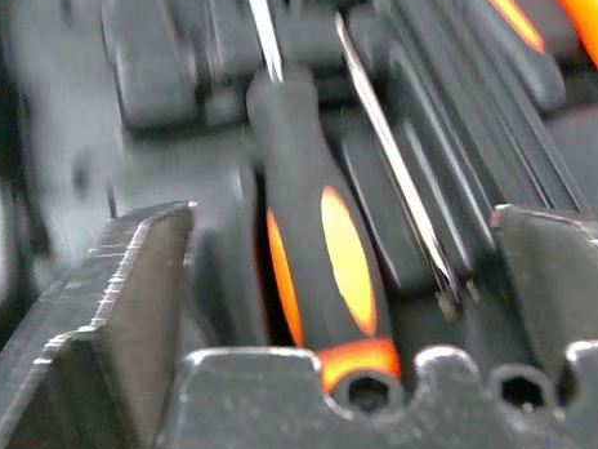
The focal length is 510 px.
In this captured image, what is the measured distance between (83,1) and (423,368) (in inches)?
7.03

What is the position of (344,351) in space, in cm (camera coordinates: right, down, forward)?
(1.0, 2.7, 11.0)

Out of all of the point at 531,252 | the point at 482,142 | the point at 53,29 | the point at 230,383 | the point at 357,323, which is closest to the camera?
the point at 230,383

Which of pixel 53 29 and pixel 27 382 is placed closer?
pixel 27 382

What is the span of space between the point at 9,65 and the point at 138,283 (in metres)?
0.13

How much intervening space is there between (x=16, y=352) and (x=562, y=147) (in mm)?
134

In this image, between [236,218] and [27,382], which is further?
[236,218]

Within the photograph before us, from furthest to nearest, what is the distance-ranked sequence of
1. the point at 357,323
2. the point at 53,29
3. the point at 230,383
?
the point at 53,29, the point at 357,323, the point at 230,383

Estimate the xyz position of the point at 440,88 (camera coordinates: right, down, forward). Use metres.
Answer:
(0.040, -0.038, 0.143)

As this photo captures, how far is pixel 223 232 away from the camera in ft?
0.41

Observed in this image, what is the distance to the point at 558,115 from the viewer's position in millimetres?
144

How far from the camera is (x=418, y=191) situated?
0.14 meters

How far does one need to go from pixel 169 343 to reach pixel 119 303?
1.6 centimetres

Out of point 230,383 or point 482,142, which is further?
point 482,142

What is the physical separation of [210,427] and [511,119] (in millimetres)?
122

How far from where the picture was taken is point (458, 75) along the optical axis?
0.14 metres

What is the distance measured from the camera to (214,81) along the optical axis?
0.15m

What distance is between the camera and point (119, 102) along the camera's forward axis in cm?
14.3

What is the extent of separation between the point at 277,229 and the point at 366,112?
46 mm

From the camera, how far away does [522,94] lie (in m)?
0.14

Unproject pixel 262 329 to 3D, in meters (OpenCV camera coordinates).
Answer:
(-0.008, 0.023, 0.114)

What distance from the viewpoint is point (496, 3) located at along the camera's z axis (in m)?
0.16

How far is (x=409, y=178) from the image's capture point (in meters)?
0.14
